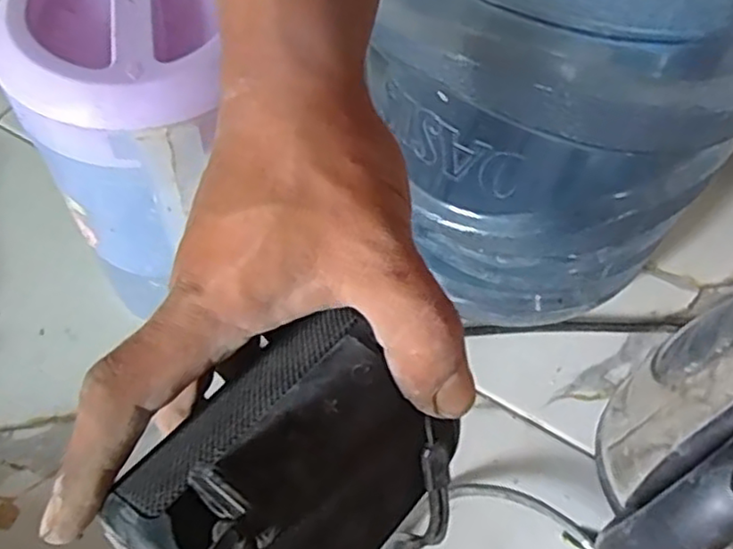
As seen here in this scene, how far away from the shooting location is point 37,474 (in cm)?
46.7

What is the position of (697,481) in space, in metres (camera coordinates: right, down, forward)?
(0.149, 0.094, 0.332)

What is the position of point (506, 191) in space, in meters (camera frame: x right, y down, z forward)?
(0.083, -0.051, 0.418)

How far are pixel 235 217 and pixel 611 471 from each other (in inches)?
14.91

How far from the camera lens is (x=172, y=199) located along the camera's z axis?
0.315 m

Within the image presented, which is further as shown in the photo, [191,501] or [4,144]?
[4,144]

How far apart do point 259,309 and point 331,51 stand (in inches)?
3.23

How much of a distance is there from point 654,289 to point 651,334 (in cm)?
4.5

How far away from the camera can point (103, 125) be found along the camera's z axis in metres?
0.316

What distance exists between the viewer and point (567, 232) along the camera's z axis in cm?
43.6

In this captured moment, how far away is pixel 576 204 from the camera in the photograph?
422 mm

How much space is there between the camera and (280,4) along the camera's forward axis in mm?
200

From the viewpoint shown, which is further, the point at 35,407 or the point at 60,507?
the point at 35,407

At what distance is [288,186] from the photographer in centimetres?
19.6

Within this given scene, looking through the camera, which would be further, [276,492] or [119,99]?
[119,99]

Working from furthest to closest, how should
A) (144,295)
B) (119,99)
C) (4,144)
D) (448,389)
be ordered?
(4,144), (144,295), (119,99), (448,389)

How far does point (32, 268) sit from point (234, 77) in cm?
42.6

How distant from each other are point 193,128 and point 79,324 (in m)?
0.271

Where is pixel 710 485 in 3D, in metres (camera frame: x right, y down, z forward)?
(0.152, 0.094, 0.327)

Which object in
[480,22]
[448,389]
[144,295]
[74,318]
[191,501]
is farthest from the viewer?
[74,318]

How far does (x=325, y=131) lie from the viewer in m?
0.199

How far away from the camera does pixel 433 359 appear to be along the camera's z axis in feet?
0.657

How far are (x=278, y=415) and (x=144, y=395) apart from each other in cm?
4.0
